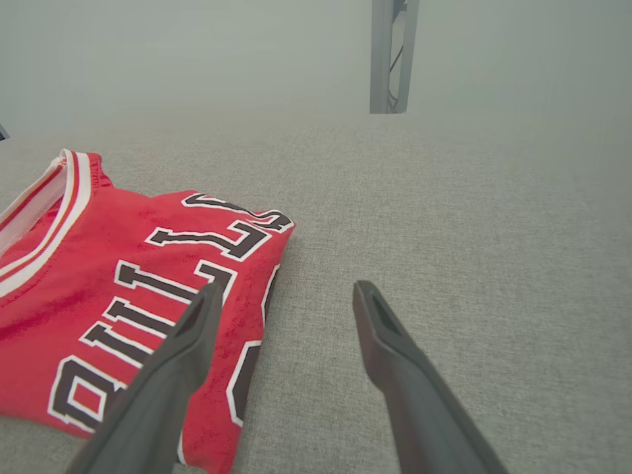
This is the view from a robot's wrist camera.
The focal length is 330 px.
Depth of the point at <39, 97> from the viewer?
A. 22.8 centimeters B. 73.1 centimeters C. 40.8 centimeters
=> B
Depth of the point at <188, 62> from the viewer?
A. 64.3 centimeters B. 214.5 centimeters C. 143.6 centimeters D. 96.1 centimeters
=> A
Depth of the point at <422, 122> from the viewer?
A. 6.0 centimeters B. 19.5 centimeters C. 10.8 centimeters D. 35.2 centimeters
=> D
